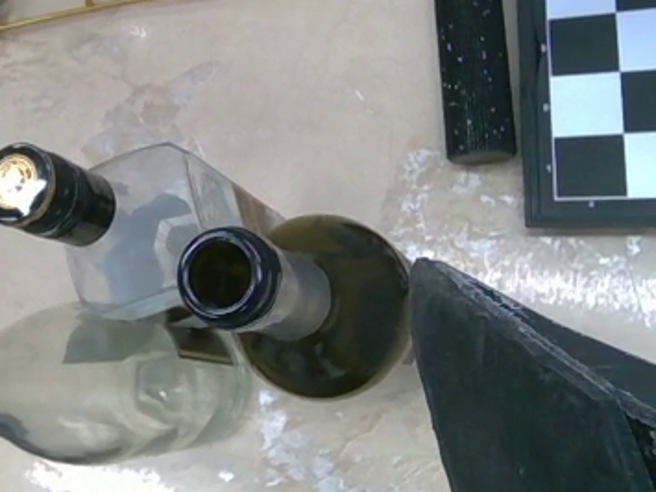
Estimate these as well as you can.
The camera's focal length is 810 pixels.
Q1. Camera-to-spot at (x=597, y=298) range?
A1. approximately 478mm

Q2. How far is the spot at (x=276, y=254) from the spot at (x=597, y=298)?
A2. approximately 301mm

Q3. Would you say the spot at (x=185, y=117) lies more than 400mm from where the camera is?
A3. yes

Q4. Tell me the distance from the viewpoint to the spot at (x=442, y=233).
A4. approximately 501mm

